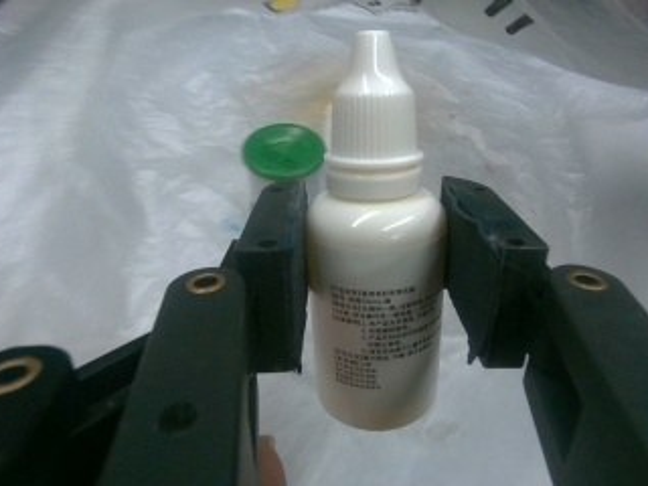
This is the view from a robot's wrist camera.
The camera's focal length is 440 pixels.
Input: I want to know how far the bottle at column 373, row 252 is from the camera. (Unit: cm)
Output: It's roughly 8.3 centimetres from the lens.
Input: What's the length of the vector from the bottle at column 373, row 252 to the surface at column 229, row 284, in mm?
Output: Straight line: 27 millimetres.
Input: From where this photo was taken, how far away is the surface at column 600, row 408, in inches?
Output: Roughly 2.1 inches from the viewpoint.
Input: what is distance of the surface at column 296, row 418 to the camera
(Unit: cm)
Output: 18.4 centimetres, roughly.
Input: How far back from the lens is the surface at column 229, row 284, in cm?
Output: It's roughly 7.7 centimetres from the lens.
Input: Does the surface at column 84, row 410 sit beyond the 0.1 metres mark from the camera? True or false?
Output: False
